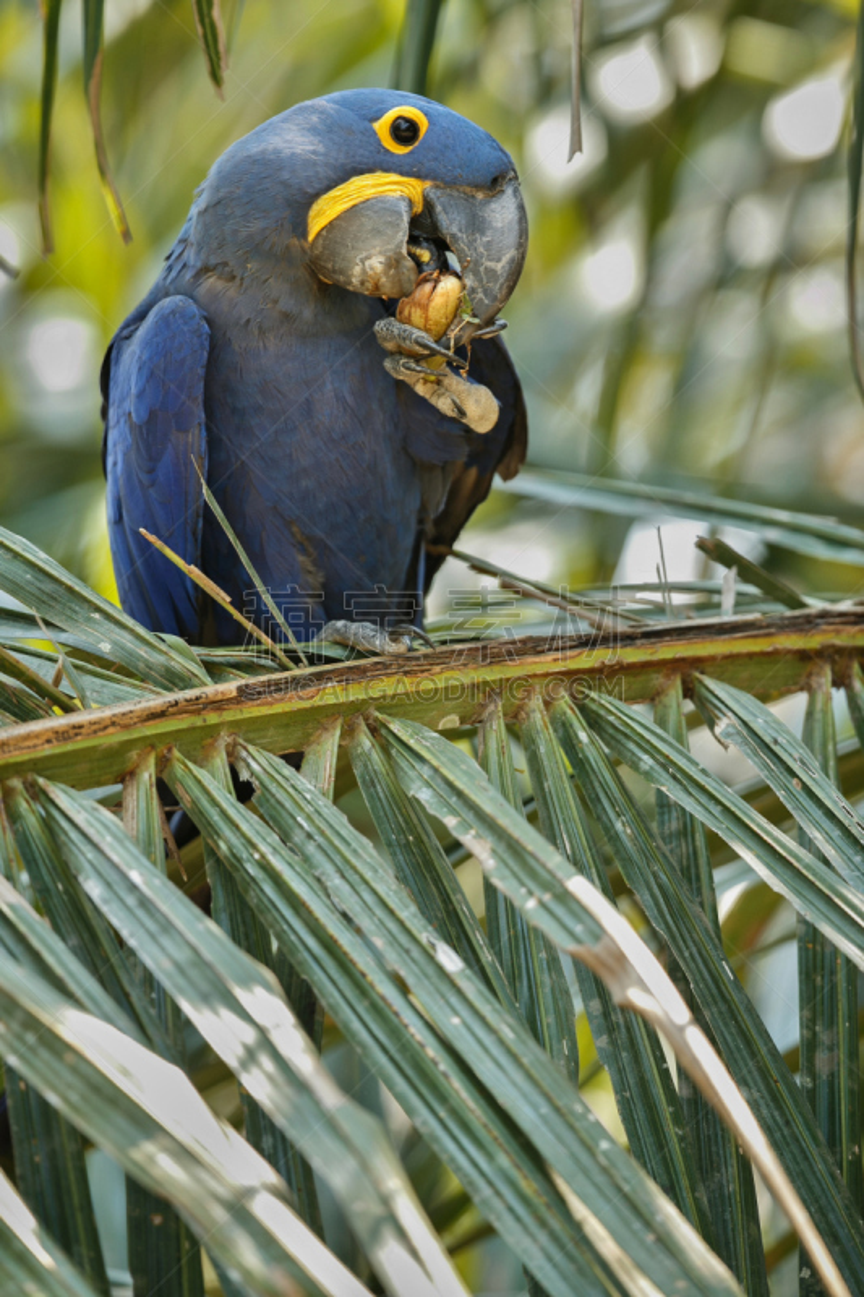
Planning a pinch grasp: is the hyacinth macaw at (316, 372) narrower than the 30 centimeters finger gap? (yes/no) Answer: yes
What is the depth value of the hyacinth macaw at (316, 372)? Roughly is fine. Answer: 89 centimeters
